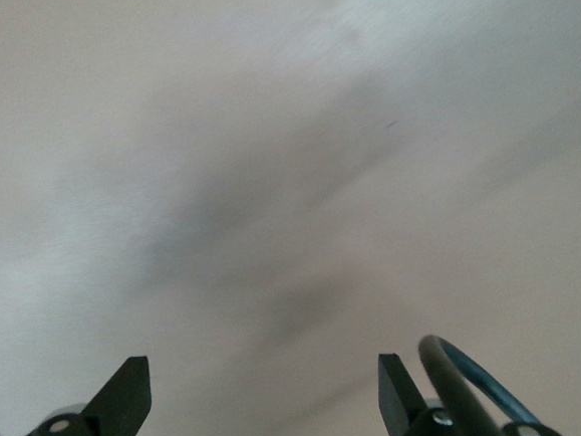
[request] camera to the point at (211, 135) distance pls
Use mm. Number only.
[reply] 230
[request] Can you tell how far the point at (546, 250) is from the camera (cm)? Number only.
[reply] 24.8
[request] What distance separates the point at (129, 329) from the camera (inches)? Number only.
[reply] 11.1
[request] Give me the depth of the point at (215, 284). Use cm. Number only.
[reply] 26.6
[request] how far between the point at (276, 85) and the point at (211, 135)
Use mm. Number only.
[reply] 48
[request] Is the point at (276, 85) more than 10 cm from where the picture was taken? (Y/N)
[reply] Y
